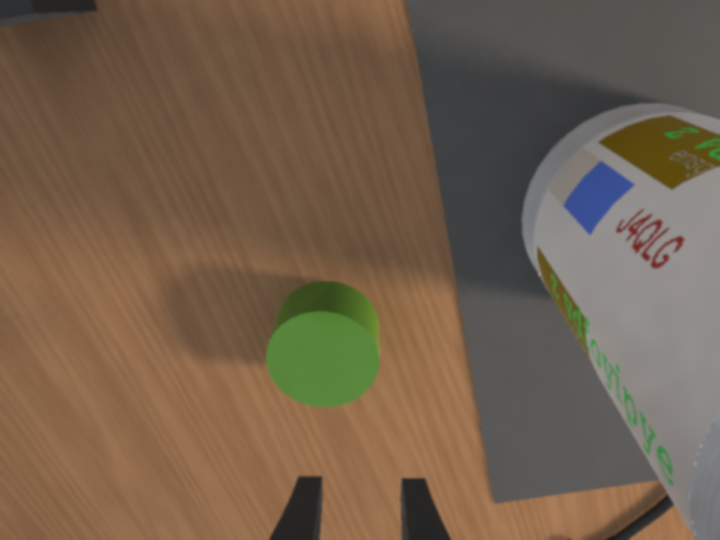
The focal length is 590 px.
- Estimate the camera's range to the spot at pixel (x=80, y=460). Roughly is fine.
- 22 cm.
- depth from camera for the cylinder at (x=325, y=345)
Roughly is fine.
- 18 cm.
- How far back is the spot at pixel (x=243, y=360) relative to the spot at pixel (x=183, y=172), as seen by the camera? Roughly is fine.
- 3 cm.
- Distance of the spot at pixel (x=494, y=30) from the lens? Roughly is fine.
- 16 cm.
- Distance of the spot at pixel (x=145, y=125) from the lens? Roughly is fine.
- 17 cm.
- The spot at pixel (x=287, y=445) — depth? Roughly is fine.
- 22 cm.
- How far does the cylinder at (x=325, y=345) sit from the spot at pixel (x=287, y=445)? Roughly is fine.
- 6 cm.
